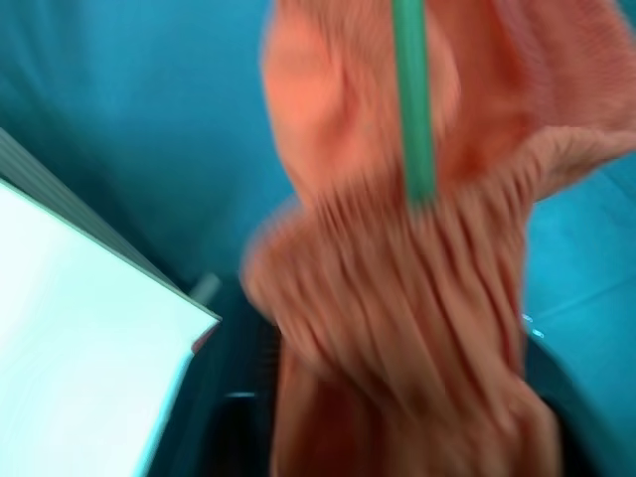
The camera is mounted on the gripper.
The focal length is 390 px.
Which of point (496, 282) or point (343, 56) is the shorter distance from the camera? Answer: point (496, 282)
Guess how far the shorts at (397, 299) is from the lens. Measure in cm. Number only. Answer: 5.9
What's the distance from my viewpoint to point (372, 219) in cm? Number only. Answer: 6.2
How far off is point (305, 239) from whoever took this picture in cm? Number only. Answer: 6.5
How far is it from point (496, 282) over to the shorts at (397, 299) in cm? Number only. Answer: 1.6
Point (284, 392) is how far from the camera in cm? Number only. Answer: 6.2
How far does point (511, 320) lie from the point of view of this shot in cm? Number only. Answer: 6.1
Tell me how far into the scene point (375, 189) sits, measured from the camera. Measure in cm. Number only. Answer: 6.5
